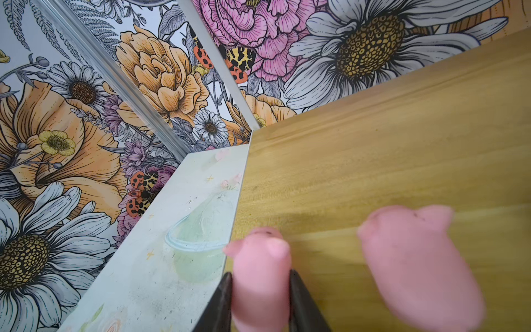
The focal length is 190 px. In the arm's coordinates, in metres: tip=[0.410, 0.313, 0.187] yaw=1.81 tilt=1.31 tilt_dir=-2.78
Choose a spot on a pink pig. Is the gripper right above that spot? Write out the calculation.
Pink pig: at (260, 275)
Spot straight below the gripper: (258, 282)
Gap right in the picture ≈ 0.007 m
Gap up in the picture ≈ -0.002 m
Picture right, in the arm's axes = (cos(yaw), sin(yaw)) = (cos(1.81), sin(1.81)) = (-0.237, 0.972)
Picture up, in the arm's axes = (-sin(yaw), cos(yaw)) = (-0.972, -0.237)
Move = gap right × picture right + gap up × picture up = 0.007 × (-0.237, 0.972) + (-0.002) × (-0.972, -0.237) = (0.000, 0.007) m
New position = tip + move = (0.410, 0.313) + (0.000, 0.007) = (0.410, 0.320) m
Length of the move = √(0.000² + 0.007²) = 0.007 m
Lined up (within 0.02 m)? 0.007 < 0.02, so yes
